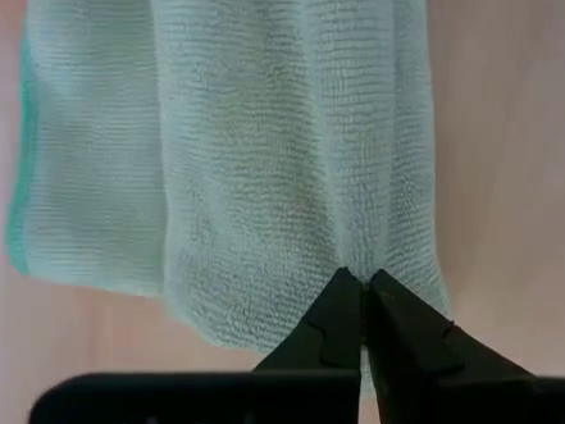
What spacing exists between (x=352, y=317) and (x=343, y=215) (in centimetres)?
3.9

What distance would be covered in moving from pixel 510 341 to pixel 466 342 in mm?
90

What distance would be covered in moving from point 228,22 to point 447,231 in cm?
9.4

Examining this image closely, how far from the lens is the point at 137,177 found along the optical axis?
15.1 cm

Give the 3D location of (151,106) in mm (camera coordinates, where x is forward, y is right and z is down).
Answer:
(147, -45, -36)

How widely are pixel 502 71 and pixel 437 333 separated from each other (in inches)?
3.80

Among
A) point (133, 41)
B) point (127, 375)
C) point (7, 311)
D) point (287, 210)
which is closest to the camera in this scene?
point (127, 375)

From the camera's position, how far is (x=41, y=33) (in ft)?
0.488

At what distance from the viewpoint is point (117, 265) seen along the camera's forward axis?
0.153m

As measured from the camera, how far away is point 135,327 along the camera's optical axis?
6.83 inches

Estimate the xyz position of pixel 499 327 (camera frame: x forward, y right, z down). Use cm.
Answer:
(13.4, 7.4, 3.9)

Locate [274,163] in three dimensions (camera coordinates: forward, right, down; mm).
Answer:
(116, -2, -13)

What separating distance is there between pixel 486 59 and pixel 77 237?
5.96 inches

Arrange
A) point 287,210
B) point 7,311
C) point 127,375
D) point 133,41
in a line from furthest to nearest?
point 7,311
point 133,41
point 287,210
point 127,375

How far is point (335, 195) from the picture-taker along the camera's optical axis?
0.354ft

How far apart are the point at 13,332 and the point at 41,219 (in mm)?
68

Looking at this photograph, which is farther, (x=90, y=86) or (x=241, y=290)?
(x=90, y=86)

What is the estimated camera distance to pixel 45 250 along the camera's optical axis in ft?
0.516

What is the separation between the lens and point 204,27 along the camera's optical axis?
0.120 metres

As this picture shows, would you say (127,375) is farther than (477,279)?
No

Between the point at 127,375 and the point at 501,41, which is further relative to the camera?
the point at 501,41

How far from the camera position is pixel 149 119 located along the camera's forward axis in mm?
148

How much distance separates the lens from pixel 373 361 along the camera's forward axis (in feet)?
0.296
